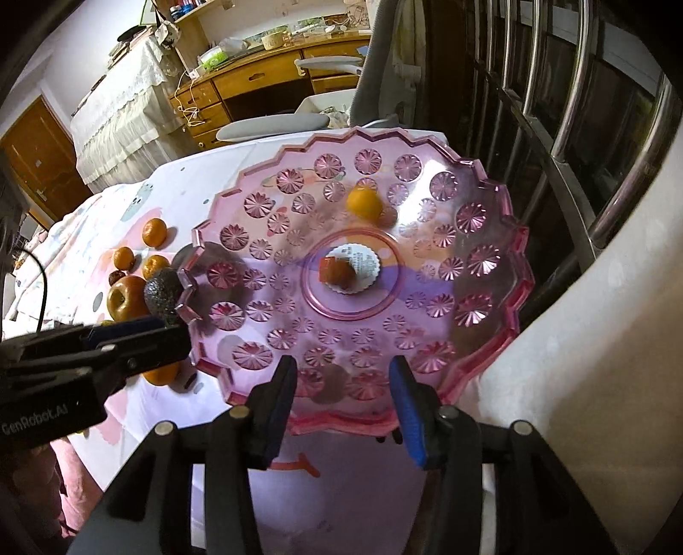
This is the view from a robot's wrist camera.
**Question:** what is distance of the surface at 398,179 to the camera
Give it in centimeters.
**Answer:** Maybe 24.1 cm.

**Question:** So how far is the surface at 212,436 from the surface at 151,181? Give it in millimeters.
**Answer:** My estimate is 659 mm.

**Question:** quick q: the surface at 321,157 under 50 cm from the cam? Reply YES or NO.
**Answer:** YES

